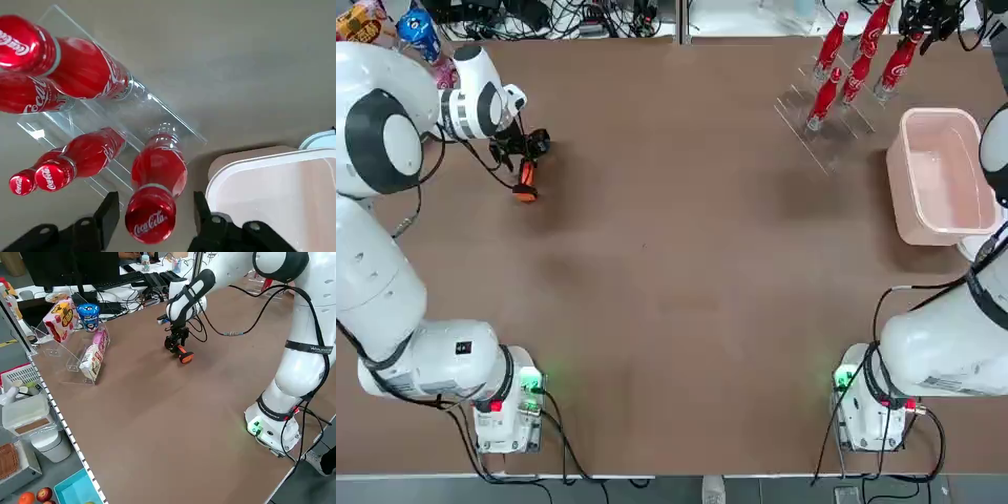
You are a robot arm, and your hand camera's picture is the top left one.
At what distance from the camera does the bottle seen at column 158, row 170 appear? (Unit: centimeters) about 15.1 centimeters
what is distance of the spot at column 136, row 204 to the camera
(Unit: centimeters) about 11.1 centimeters
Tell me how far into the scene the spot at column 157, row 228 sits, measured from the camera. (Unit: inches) about 4.2 inches
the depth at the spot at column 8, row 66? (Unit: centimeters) about 10.2 centimeters
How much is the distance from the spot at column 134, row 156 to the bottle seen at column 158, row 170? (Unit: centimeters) about 30.5 centimeters
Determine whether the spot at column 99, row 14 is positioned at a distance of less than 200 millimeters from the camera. nope
